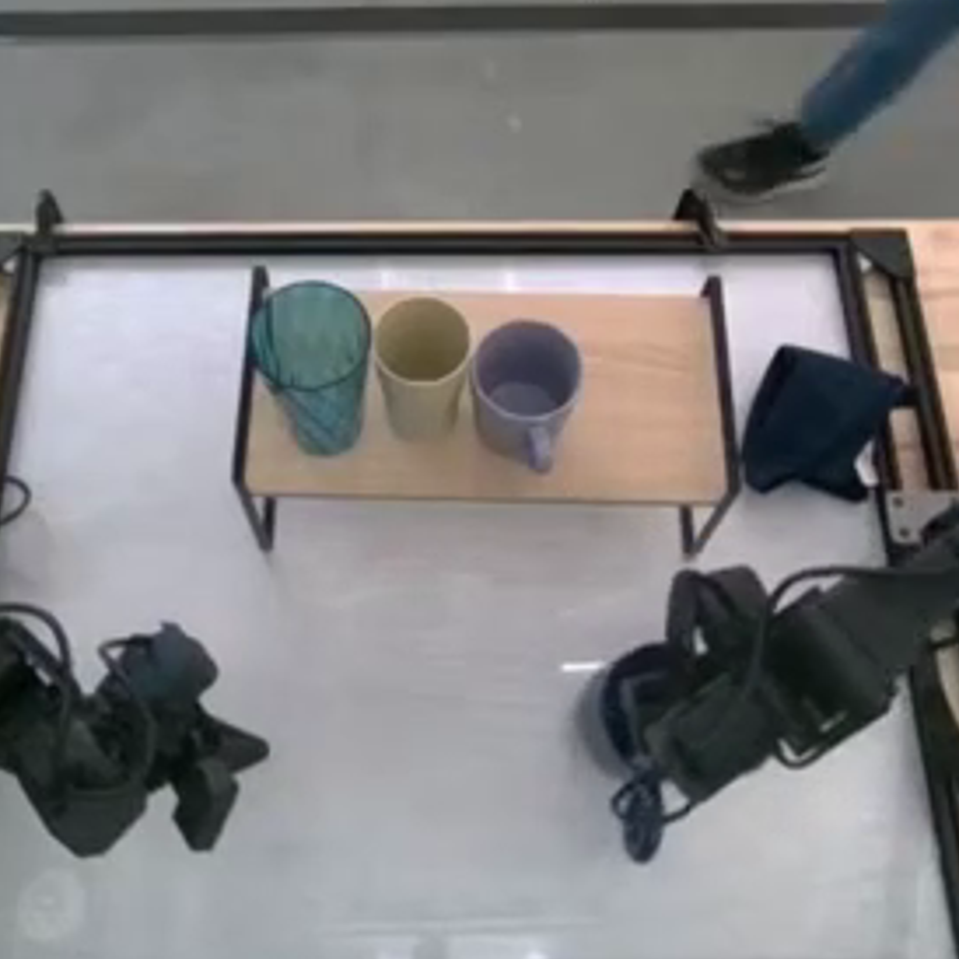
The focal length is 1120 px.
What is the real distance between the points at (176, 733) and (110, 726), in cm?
4.7
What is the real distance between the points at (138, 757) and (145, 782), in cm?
3.0
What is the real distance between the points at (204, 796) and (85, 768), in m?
0.098
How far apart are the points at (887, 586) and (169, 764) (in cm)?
49.4
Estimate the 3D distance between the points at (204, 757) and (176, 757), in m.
0.040
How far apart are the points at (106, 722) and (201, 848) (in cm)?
10.6
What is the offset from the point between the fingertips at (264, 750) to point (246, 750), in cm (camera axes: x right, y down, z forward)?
-1.0, -0.8, -2.4
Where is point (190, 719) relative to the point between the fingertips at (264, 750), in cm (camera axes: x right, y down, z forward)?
-5.1, -3.4, -3.4
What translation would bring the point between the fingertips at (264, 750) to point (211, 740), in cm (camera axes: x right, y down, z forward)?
-3.0, -2.8, -6.5
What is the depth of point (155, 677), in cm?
78.5
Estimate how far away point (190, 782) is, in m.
0.757
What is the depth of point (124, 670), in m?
0.870
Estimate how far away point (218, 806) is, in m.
0.742
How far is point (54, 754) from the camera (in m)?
0.669
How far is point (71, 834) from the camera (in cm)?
67.5
